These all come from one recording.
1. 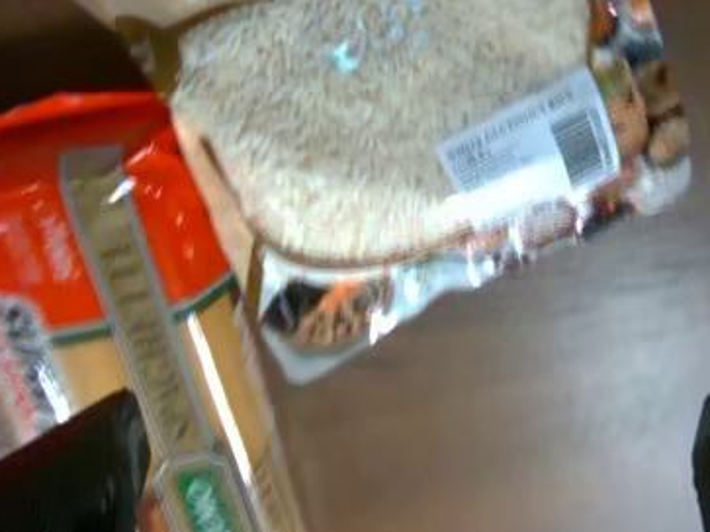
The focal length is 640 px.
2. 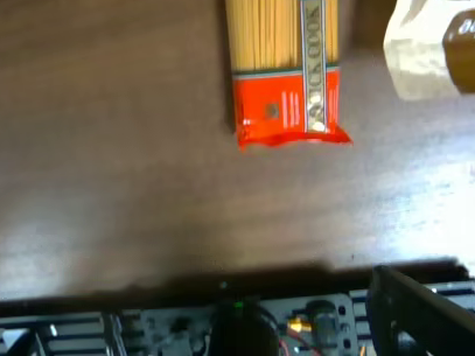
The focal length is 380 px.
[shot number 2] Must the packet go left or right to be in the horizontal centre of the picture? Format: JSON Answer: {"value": "left"}
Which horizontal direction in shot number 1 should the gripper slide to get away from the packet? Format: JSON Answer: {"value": "right"}
